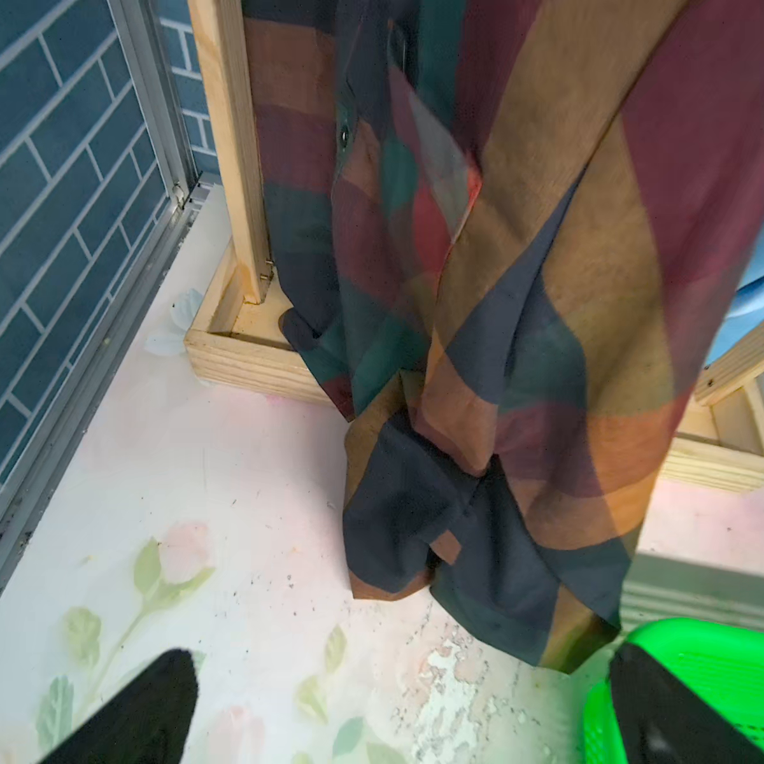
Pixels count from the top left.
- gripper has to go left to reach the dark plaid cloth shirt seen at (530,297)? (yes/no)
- No
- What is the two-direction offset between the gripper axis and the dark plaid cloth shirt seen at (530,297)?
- Right 4.9 cm and up 5.0 cm
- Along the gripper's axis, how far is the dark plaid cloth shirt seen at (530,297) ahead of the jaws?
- 9.9 cm
